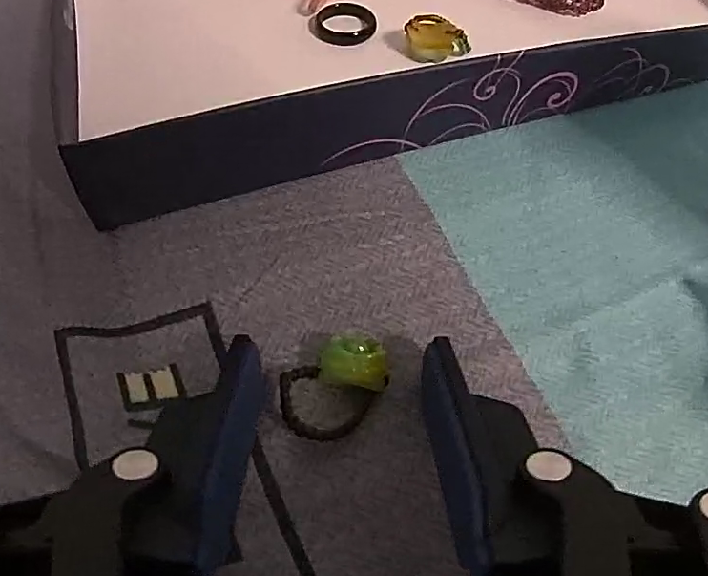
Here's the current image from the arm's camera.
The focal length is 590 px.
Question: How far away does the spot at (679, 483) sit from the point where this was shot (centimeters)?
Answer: 11.9 cm.

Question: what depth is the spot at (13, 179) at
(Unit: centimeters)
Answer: 15.3 cm.

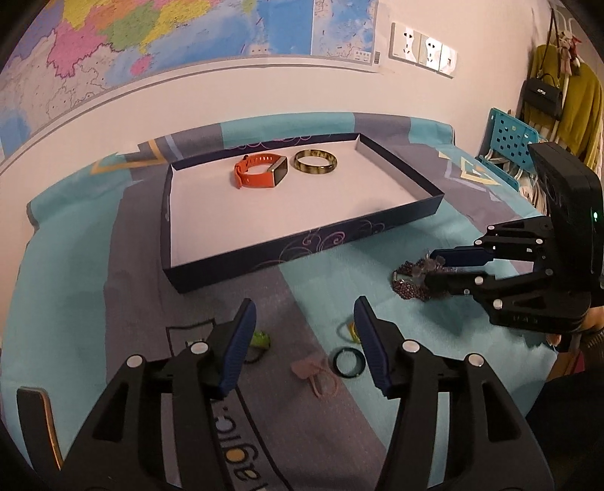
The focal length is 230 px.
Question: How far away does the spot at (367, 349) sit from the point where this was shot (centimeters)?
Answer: 8.9 cm.

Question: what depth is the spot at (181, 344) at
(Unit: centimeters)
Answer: 13.6 cm.

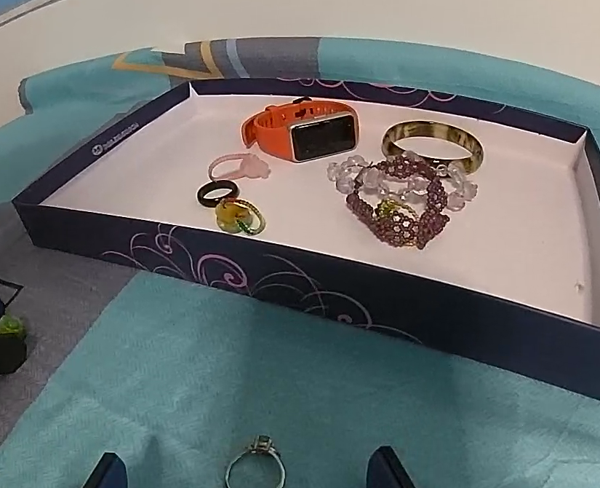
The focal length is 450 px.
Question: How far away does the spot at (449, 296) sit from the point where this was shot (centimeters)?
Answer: 13.4 cm.

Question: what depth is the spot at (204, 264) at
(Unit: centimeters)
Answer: 17.6 cm.

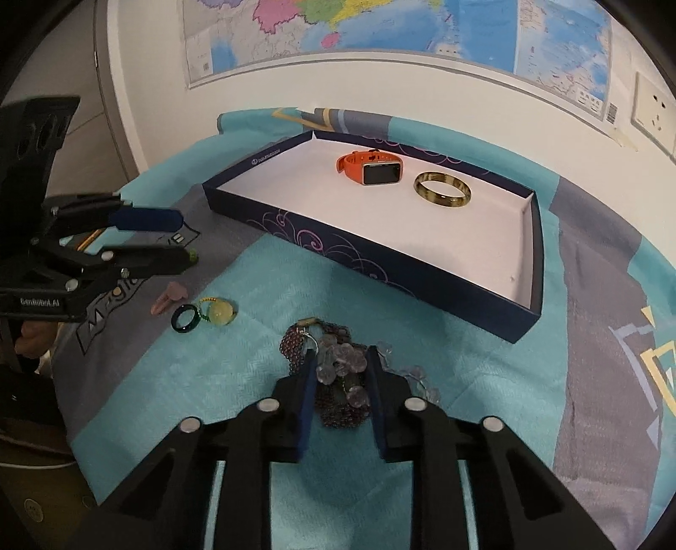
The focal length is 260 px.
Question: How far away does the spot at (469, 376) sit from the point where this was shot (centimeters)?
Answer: 12.4 cm.

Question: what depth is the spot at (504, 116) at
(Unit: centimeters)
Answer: 22.9 cm.

